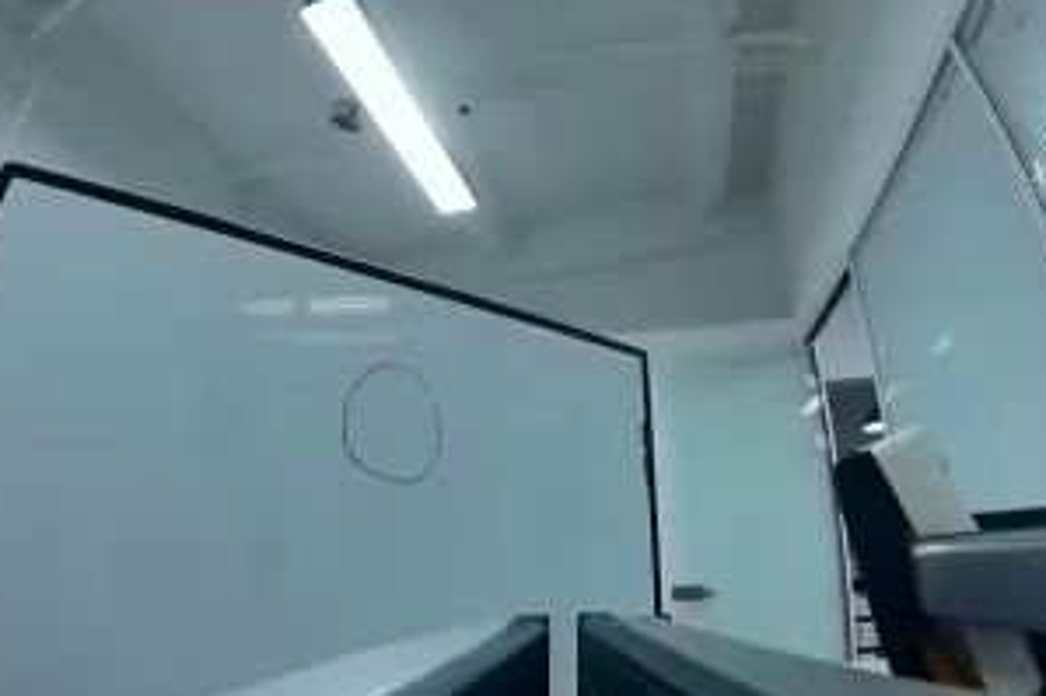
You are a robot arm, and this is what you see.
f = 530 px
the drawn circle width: 0.145 m
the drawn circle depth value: 0.745 m
